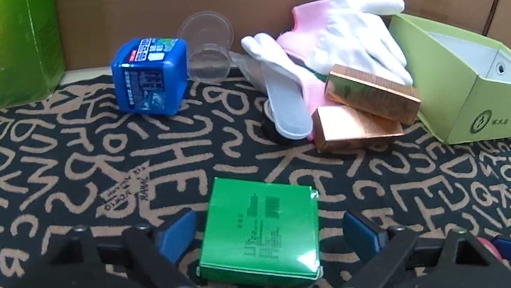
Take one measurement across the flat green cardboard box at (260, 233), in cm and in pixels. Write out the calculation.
Real size ≈ 5.7 cm
Edges: (204, 228), (318, 240)
Apparent size = √((318 − 204)² + (240 − 228)²) = 115 px
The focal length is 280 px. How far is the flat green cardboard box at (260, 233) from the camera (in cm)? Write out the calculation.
Distance = focal length × real size ÷ apparent size = 280 × 5.7 ÷ 115 = 13.9 cm
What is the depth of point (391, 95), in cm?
21.6
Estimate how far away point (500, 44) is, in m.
0.37
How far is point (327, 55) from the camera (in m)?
0.26
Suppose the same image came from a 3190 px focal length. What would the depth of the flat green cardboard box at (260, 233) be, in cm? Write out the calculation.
Distance = focal length × real size ÷ apparent size = 3190 × 5.7 ÷ 115 = 158.1 cm
